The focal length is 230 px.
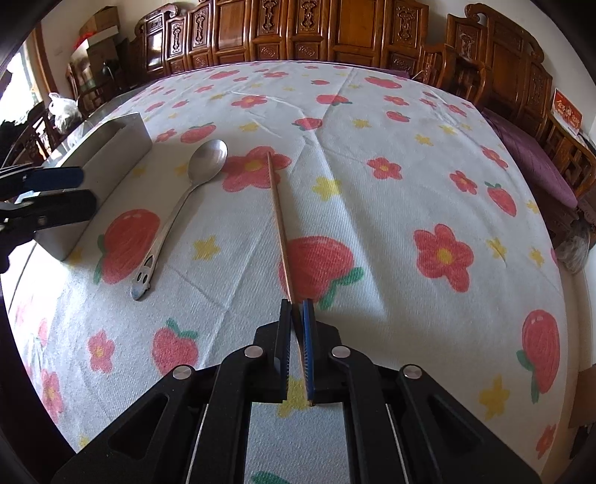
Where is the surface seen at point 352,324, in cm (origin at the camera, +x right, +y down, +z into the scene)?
(3.2, 4.1, 12.4)

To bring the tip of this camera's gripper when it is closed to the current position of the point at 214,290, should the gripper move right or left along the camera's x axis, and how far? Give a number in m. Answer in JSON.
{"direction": "left", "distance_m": 0.053}

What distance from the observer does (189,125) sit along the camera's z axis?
0.871 ft

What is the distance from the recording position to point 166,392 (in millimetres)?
54

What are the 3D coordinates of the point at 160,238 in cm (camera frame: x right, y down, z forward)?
(-10.9, -1.0, 16.0)

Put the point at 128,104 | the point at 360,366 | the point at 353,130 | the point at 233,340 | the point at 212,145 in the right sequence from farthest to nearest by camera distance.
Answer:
the point at 128,104 → the point at 353,130 → the point at 212,145 → the point at 233,340 → the point at 360,366

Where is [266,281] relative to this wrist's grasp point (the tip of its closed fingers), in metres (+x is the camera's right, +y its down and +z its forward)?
(-0.019, -0.018, 0.011)

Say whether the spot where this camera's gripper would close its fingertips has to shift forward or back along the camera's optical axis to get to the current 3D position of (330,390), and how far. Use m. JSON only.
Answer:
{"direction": "back", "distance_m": 0.063}

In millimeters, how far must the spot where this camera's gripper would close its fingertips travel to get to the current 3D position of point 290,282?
20

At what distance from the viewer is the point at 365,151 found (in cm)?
20.8

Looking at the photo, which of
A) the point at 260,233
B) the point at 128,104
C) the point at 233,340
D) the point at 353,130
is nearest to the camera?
the point at 233,340

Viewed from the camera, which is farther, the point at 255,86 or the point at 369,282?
the point at 255,86

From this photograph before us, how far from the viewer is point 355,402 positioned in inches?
2.16

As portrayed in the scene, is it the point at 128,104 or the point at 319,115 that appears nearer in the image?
the point at 319,115

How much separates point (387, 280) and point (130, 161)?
305 millimetres

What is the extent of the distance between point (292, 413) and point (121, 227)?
209 mm

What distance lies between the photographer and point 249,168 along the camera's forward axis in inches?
7.82

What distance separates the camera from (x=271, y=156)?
20.7 cm

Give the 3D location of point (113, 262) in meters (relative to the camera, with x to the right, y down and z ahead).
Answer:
(-0.158, 0.009, 0.151)

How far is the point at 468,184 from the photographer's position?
18.6cm

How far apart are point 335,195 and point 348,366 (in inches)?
5.31

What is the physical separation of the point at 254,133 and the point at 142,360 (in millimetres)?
245

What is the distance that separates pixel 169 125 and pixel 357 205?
1.019 ft

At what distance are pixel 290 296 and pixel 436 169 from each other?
19.8cm

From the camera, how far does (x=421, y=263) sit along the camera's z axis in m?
0.14

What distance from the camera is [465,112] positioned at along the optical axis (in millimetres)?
311

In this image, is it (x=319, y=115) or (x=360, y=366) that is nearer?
(x=360, y=366)
